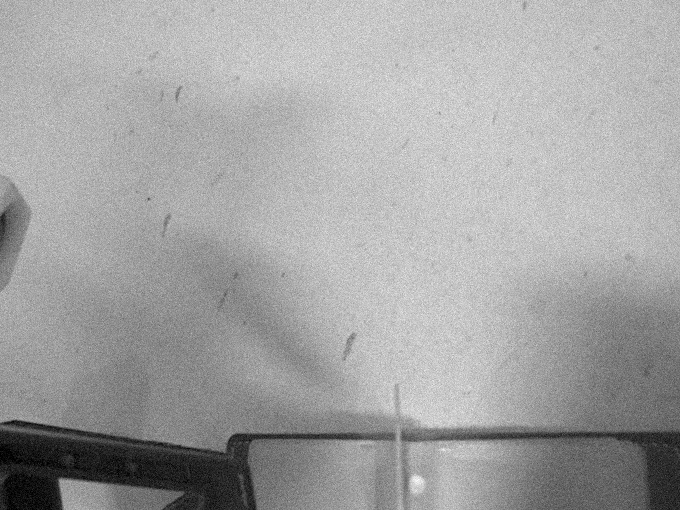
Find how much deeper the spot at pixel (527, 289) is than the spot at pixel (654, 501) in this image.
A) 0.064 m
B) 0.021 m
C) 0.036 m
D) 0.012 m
C)
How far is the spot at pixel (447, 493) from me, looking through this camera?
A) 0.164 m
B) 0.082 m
A)
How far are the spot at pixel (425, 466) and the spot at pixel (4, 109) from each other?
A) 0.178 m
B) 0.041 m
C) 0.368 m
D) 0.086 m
C)
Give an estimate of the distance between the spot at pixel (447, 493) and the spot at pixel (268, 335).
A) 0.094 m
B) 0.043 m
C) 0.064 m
A)
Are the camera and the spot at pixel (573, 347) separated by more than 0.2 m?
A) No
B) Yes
A)
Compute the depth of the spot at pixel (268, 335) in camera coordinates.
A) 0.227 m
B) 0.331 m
A)
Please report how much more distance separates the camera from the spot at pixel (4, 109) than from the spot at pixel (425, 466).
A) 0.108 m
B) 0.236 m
B)
